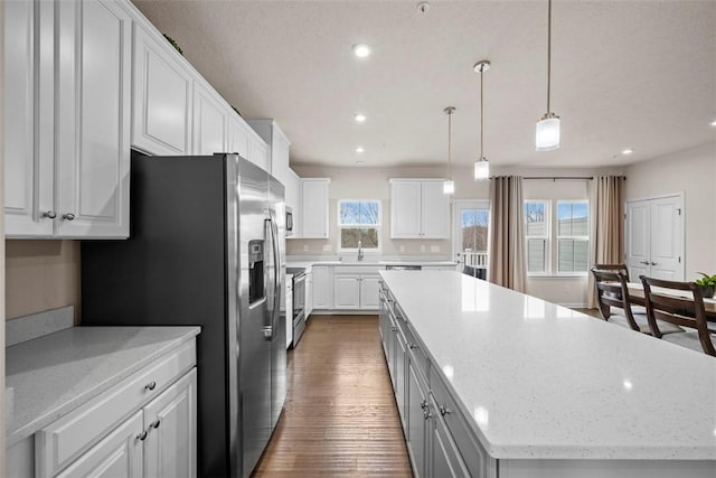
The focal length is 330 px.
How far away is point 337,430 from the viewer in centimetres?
226

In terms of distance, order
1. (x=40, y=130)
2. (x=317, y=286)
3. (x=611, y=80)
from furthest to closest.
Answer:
(x=317, y=286)
(x=611, y=80)
(x=40, y=130)

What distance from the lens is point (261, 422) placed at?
191cm

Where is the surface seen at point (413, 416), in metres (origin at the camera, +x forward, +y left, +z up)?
(1.70, -0.28, -0.91)

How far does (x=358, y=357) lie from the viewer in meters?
3.60

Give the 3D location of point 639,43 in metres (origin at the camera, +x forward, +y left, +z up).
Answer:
(2.23, -1.90, 1.32)

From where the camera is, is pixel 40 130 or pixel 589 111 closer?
pixel 40 130

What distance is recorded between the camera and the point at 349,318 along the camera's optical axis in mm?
5383

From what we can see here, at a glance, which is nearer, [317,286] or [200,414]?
[200,414]

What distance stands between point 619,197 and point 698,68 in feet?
13.1

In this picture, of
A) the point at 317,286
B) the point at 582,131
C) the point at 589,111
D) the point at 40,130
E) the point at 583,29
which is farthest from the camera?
the point at 317,286

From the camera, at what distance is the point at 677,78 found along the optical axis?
2.74 meters

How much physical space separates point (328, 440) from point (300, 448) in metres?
0.18

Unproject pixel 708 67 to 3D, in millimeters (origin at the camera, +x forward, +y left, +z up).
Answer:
(2545, -2701, 1318)

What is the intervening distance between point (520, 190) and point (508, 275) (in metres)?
1.54

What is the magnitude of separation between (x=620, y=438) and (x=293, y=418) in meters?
2.19

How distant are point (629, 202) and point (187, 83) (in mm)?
7039

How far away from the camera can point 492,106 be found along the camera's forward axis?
10.9ft

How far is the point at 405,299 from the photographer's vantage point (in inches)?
85.8

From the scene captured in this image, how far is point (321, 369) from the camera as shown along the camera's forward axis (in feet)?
10.7

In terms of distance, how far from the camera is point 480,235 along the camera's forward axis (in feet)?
20.3

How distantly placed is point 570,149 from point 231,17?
15.9 feet

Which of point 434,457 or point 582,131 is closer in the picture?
point 434,457
